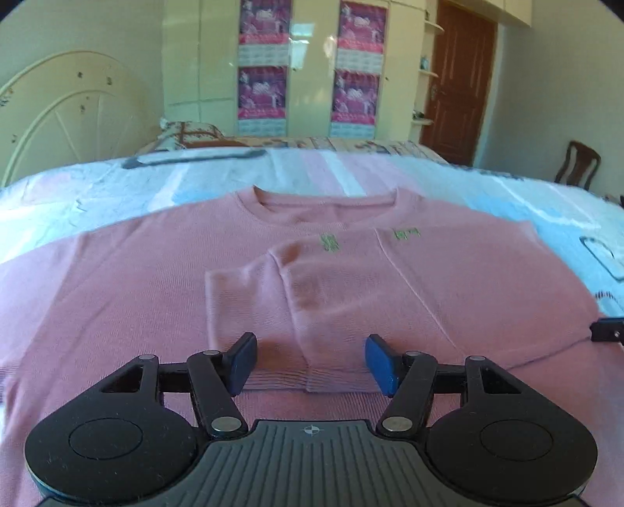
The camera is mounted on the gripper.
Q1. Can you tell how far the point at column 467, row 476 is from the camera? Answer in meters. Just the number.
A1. 0.040

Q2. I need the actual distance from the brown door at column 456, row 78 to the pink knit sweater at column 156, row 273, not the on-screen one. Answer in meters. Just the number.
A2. 3.480

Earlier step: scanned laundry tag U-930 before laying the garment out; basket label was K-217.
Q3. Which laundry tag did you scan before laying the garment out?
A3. Tag U-930

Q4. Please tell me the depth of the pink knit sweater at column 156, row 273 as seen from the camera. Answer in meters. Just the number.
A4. 0.197

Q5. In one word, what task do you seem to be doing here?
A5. Folding

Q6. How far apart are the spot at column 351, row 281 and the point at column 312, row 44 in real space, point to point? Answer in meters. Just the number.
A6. 2.335

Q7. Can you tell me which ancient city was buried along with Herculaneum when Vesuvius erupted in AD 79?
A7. Pompeii

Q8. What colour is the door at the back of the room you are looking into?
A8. The door is brown.

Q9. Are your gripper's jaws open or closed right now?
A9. My gripper's jaws are open.

